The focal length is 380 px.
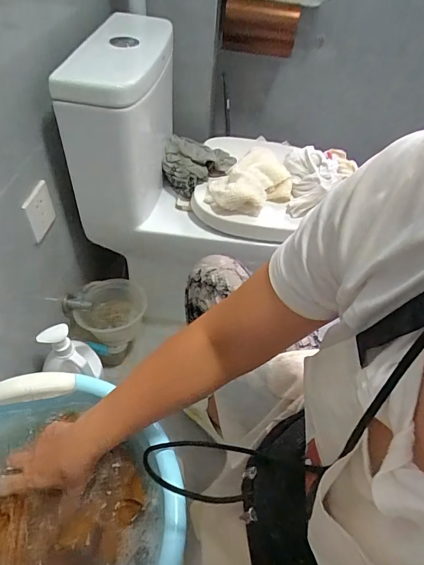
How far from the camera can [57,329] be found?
0.751 metres

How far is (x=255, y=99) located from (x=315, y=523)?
1.283 metres

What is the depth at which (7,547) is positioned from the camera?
1.425 ft

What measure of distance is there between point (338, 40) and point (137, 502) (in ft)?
4.364

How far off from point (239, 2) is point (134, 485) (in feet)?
3.874

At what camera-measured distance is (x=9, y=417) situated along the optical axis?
51.6cm

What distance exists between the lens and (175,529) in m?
0.412

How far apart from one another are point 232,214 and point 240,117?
68.2cm

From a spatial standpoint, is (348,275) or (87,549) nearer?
(348,275)

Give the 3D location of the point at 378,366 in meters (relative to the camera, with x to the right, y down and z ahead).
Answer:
(0.112, 0.057, 0.255)

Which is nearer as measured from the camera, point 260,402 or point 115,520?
point 115,520

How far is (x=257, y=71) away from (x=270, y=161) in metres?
0.491

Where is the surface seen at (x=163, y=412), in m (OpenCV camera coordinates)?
(-0.055, 0.149, 0.435)

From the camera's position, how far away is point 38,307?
0.880 meters

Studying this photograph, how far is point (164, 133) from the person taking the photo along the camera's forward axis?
963mm

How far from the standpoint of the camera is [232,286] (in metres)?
0.611

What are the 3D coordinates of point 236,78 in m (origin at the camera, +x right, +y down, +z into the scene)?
(0.077, -0.640, 1.188)

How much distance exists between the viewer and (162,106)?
0.894 meters

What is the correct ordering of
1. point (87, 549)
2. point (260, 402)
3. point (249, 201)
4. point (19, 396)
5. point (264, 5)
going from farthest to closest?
point (264, 5), point (249, 201), point (260, 402), point (19, 396), point (87, 549)

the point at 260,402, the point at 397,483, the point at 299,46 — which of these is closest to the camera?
the point at 397,483

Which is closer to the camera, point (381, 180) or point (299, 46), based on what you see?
point (381, 180)

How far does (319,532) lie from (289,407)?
0.872ft

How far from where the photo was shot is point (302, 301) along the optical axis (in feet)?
1.047
